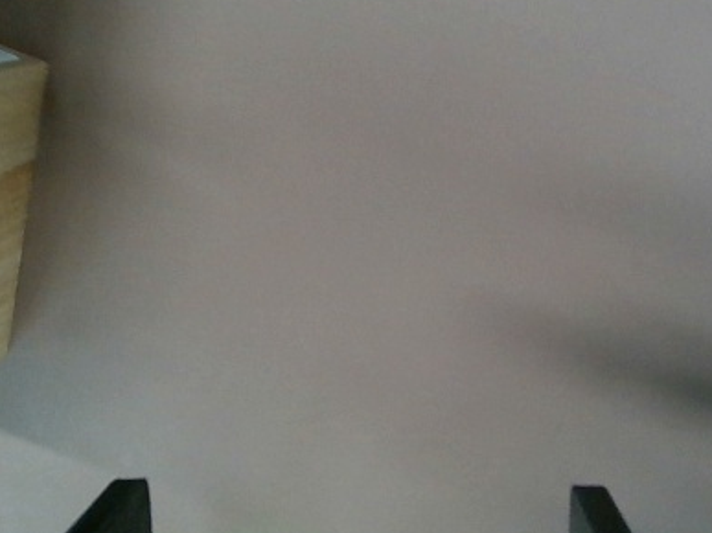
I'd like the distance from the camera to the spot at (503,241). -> approximately 19.4 inches
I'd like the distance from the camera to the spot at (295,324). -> approximately 21.8 inches
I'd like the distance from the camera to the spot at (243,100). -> approximately 19.4 inches
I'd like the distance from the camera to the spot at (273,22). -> approximately 18.4 inches
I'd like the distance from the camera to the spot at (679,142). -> approximately 17.4 inches
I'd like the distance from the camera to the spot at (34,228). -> approximately 22.4 inches
